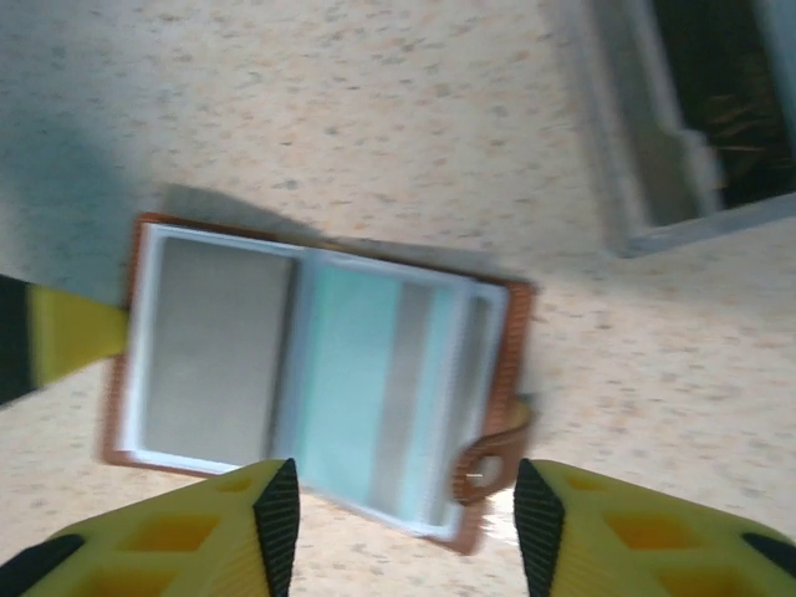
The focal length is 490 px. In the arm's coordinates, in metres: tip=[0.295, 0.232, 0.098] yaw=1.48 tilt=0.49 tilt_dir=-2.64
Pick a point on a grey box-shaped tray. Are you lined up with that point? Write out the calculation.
Grey box-shaped tray: pixel (672, 124)
Spot straight below the gripper: (471, 388)
Offset right in the image ≈ 0.056 m
Offset up in the image ≈ 0.077 m
Image right, in the arm's axes = (cos(yaw), sin(yaw)) = (cos(1.48), sin(1.48)) = (0.091, 0.996)
Image up, in the arm's axes = (-sin(yaw), cos(yaw)) = (-0.996, 0.091)
Move = offset right × image right + offset up × image up = 0.056 × (0.091, 0.996) + 0.077 × (-0.996, 0.091) = (-0.072, 0.063) m
New position = tip + move = (0.295, 0.232) + (-0.072, 0.063) = (0.223, 0.295) m
Length of the move = √((-0.072)² + 0.063²) = 0.096 m
Lined up (within 0.02 m)? 0.096 ≥ 0.02, so no
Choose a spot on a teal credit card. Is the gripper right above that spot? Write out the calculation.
Teal credit card: pixel (350, 374)
Spot straight below the gripper: (471, 388)
Offset right in the image ≈ -0.044 m
Offset up in the image ≈ 0.004 m
Image right, in the arm's axes = (cos(yaw), sin(yaw)) = (cos(1.48), sin(1.48)) = (0.091, 0.996)
Image up, in the arm's axes = (-sin(yaw), cos(yaw)) = (-0.996, 0.091)
Move = offset right × image right + offset up × image up = -0.044 × (0.091, 0.996) + 0.004 × (-0.996, 0.091) = (-0.008, -0.043) m
New position = tip + move = (0.295, 0.232) + (-0.008, -0.043) = (0.287, 0.189) m
Length of the move = √((-0.008)² + (-0.043)²) = 0.044 m
Lined up (within 0.02 m)? 0.044 ≥ 0.02, so no
